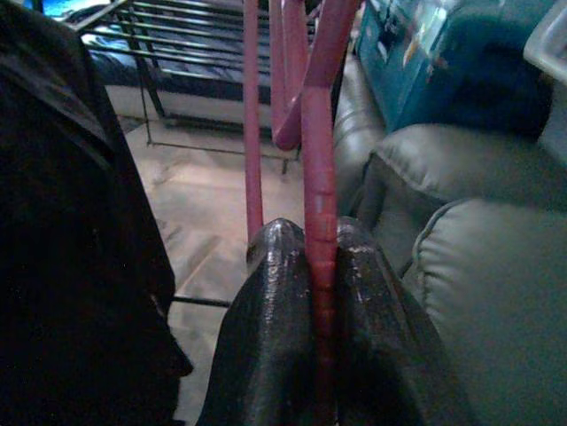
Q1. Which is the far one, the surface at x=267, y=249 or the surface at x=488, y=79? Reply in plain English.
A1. Farther: the surface at x=488, y=79

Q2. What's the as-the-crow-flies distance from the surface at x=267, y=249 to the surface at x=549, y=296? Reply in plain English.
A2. Best guess: 32.3 centimeters.

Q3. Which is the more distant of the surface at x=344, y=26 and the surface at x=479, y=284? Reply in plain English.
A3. The surface at x=479, y=284, I'd say.

